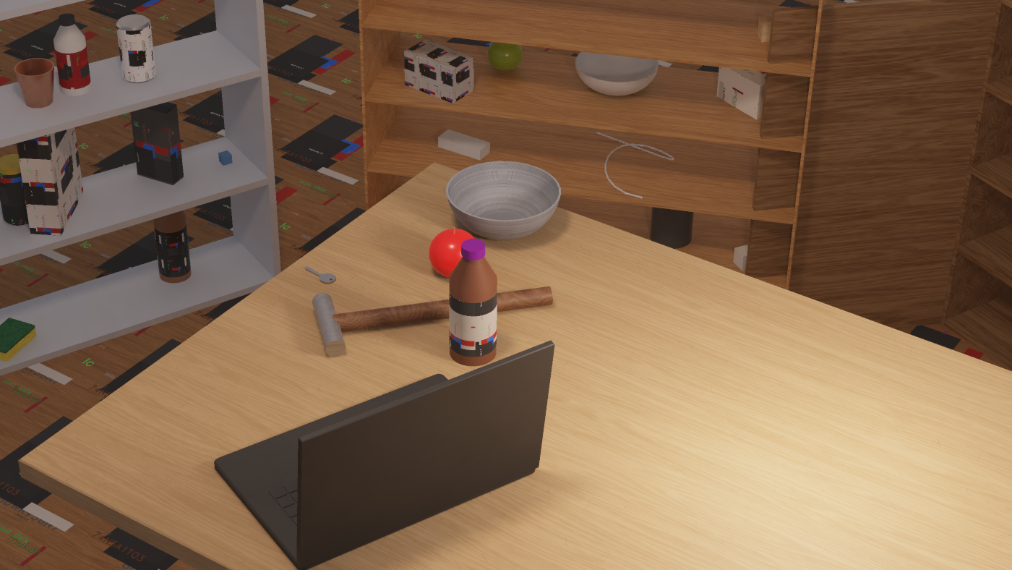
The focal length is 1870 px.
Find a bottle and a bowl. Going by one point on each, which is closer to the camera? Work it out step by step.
Bottle: pixel (473, 307), depth ≈ 234.9 cm
Bowl: pixel (503, 199), depth ≈ 271.2 cm
Depths: 234.9 < 271.2
Closer to the camera: bottle
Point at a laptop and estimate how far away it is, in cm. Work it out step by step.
Position in the image: (395, 458)
Edge pixels: (254, 516), (547, 404)
Size in pixels = √((547 − 254)² + (516 − 404)²) = 314 px
Actual size ≈ 35.8 cm
Depth = focal length × actual size / size in pixels = 1870 × 35.8 / 314 = 213.2 cm
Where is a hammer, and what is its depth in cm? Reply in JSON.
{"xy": [405, 314], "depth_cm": 245.9}
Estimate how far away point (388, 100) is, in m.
3.730
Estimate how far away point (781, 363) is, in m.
2.415
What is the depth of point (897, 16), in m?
3.527
